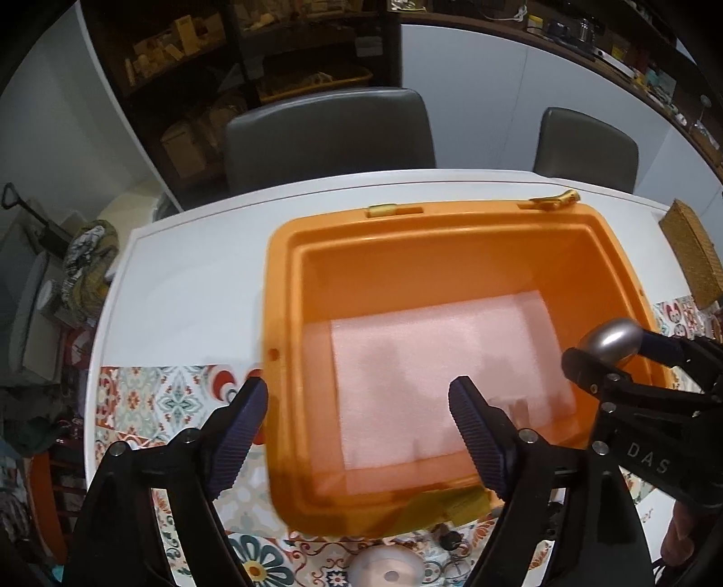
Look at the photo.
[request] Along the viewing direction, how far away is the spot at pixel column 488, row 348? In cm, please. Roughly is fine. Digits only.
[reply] 27
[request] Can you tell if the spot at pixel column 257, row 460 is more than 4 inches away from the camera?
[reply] Yes.
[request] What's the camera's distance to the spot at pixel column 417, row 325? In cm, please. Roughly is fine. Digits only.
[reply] 29
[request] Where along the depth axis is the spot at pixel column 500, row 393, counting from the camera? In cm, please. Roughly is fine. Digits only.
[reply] 25
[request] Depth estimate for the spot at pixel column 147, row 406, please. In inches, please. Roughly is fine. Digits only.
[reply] 11
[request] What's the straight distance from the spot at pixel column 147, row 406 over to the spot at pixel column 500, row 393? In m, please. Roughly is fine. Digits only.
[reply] 0.43
